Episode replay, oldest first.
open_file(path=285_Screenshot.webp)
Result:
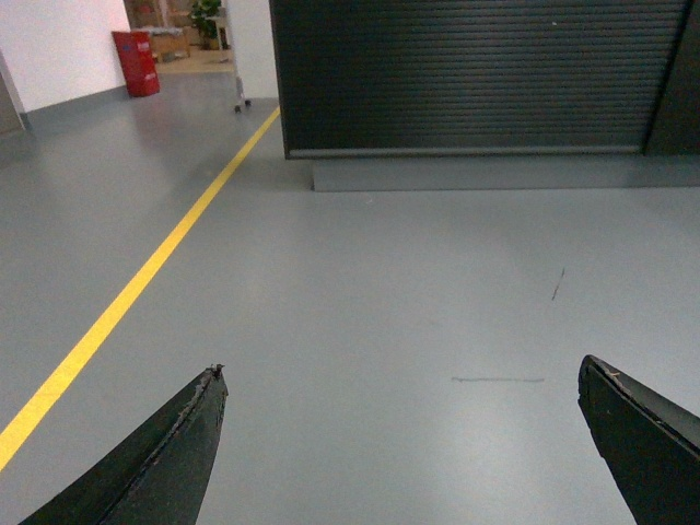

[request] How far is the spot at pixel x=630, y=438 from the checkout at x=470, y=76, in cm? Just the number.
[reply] 156.5
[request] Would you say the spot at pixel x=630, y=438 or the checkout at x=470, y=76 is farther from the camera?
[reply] checkout at x=470, y=76
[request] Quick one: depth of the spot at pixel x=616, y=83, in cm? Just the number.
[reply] 147.0
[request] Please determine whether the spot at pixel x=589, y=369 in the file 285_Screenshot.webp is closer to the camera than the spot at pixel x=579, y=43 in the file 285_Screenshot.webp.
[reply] yes
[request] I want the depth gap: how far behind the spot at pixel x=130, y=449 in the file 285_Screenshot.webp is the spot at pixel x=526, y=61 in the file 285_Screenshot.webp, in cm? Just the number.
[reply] 136.1
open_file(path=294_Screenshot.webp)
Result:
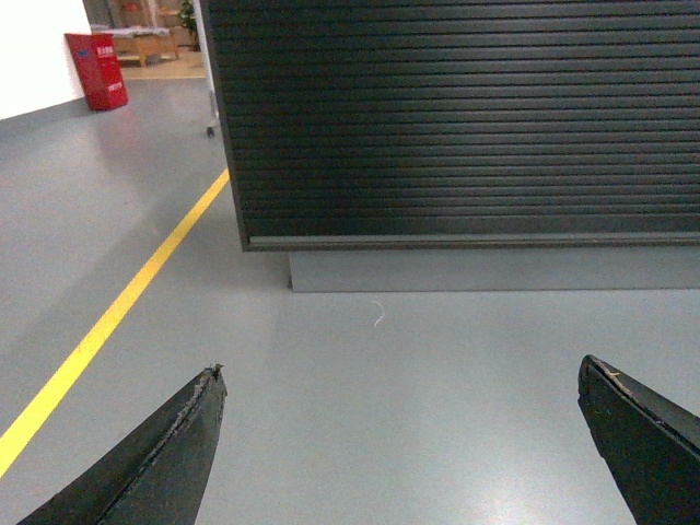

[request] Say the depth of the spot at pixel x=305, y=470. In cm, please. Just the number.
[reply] 68.5
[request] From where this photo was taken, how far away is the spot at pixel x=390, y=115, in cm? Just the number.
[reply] 83.7
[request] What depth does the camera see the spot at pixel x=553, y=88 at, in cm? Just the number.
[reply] 81.4
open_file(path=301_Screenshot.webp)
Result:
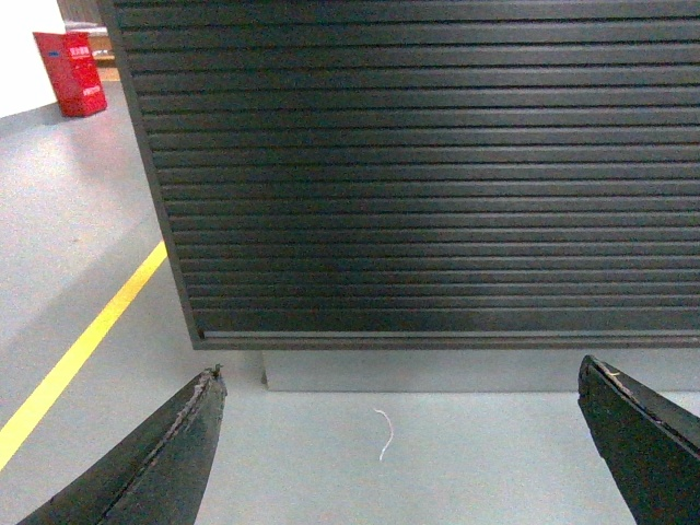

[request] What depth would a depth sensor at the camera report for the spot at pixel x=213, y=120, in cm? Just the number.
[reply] 53.1
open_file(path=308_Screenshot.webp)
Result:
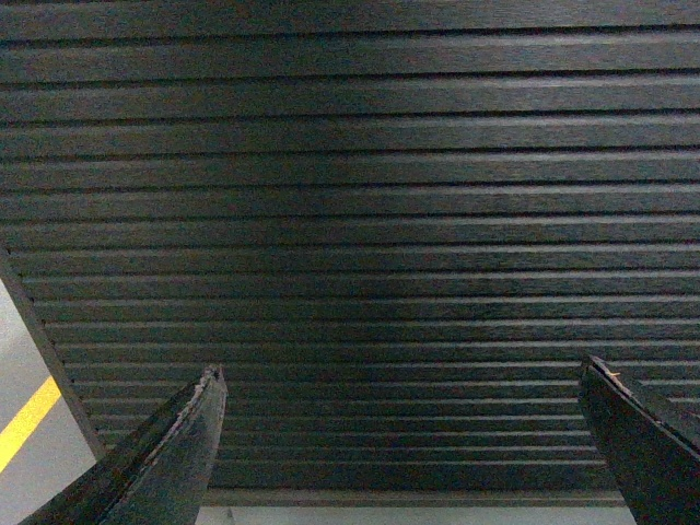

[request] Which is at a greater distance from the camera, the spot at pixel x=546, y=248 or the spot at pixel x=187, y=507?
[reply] spot at pixel x=546, y=248
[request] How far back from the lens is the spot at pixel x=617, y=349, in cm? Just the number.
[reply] 36.6
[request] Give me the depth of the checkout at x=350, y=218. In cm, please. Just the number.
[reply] 31.1
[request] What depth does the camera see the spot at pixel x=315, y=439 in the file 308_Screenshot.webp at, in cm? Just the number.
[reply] 42.6
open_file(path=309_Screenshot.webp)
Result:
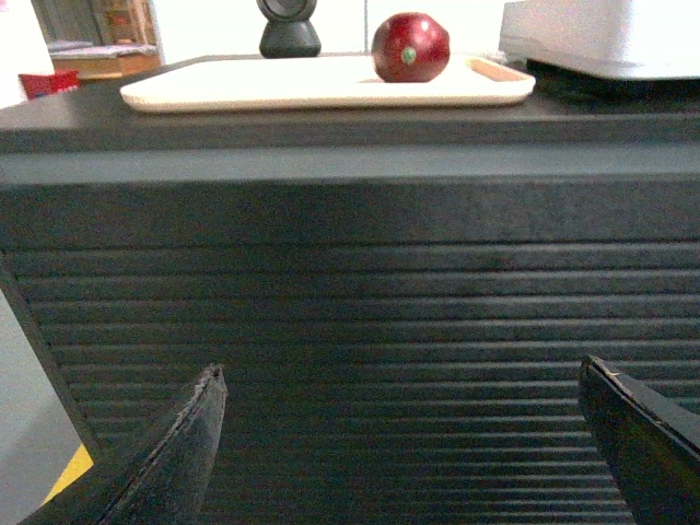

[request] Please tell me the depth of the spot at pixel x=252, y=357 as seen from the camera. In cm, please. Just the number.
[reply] 35.8
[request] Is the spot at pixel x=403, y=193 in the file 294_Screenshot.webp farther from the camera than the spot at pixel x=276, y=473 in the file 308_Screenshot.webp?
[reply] yes
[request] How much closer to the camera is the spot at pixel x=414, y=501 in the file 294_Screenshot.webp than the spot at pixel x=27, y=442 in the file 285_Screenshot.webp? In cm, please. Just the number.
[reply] 12.0
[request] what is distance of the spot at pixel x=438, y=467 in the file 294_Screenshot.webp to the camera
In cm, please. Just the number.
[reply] 68.8
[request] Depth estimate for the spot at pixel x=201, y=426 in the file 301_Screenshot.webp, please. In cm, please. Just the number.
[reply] 8.8
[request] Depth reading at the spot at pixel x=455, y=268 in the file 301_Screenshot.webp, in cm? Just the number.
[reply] 62.4
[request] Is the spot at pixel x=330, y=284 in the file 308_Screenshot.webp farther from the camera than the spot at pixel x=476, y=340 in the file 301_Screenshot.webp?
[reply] no
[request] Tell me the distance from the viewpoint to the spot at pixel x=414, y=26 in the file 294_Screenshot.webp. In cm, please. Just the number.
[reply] 76.4
